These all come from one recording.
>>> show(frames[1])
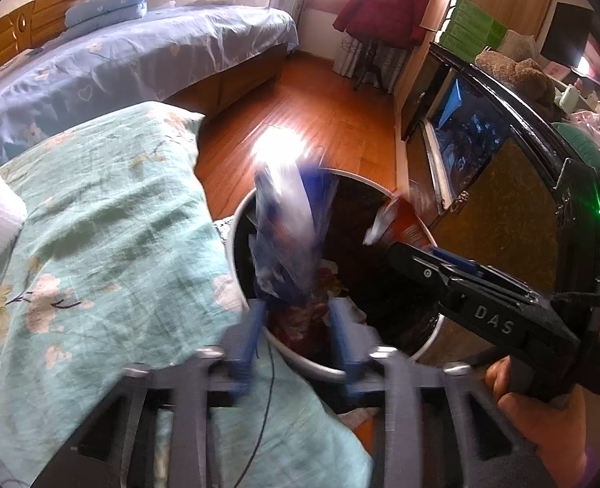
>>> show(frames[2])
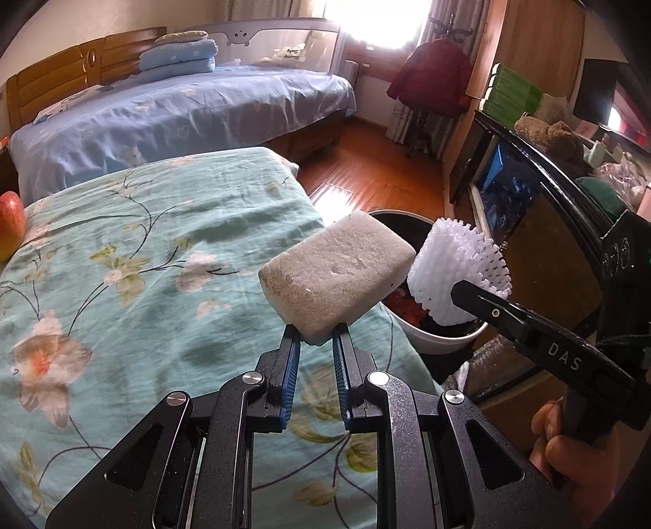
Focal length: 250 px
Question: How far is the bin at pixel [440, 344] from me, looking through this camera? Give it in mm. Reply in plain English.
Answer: The depth is 204mm.

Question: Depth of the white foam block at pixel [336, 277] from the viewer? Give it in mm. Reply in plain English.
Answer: 122mm from the camera.

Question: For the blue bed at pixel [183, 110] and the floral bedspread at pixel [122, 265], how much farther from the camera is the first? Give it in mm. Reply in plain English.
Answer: Estimated 284mm.

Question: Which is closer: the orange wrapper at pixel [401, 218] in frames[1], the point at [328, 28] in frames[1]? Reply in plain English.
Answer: The orange wrapper at pixel [401, 218] in frames[1] sits closer.

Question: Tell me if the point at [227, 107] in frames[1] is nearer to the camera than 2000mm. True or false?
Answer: True

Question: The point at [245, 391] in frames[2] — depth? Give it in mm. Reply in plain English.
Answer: About 72mm from the camera.

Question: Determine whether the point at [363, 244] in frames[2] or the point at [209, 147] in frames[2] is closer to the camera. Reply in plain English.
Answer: Pretty sure it's the point at [363, 244] in frames[2].

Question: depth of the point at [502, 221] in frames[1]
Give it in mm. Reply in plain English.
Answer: I'd estimate 306mm.

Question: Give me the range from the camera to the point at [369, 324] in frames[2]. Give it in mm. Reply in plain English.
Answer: 177mm from the camera.

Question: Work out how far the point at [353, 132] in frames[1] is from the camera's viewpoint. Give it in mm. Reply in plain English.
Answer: I'd estimate 1256mm.

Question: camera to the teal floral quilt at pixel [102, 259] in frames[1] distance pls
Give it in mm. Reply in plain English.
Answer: The camera is 131mm from the teal floral quilt at pixel [102, 259] in frames[1].

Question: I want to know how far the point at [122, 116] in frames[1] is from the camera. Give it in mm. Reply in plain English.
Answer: I'd estimate 217mm.

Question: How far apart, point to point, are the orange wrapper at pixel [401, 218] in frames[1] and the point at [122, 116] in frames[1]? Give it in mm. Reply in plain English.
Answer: The distance is about 315mm.

